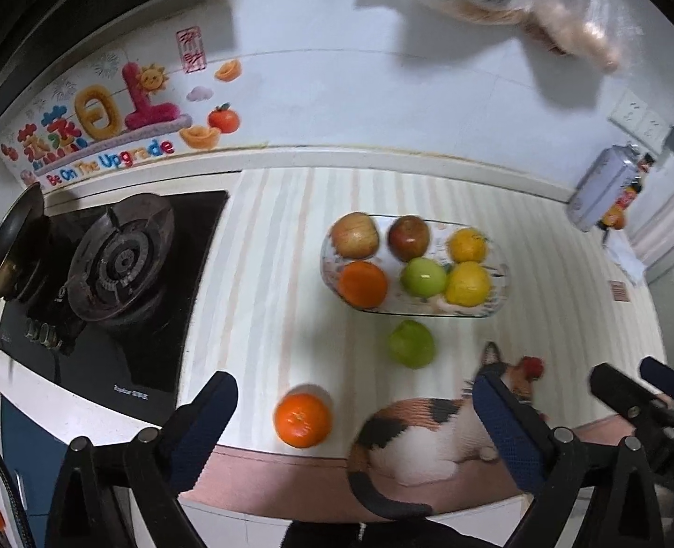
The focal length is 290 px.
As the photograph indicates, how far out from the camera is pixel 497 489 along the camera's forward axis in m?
0.256

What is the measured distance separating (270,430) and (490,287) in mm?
336

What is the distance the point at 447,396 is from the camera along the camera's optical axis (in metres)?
0.327

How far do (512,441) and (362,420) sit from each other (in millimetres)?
279

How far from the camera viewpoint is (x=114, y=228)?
1.386 ft

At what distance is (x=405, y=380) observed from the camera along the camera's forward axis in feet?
1.112

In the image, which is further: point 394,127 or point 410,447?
point 394,127

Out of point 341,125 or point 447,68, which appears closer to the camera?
point 447,68

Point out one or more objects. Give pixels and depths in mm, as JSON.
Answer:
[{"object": "plate", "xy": [500, 294], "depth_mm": 370}, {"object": "orange", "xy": [303, 420], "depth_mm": 272}]

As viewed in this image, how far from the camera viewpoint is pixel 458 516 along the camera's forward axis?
2.544 feet

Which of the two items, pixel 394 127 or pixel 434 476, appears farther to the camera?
pixel 394 127

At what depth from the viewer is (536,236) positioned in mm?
460

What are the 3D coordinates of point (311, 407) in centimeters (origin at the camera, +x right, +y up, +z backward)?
(-2.8, -14.1, -28.2)

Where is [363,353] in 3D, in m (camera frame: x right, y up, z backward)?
(0.034, -0.101, -0.356)

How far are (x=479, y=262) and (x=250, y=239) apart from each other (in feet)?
1.152

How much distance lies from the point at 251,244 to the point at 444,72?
40.7cm

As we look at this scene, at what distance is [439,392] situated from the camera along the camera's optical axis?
0.329 metres

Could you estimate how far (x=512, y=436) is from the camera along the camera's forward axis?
0.221 ft
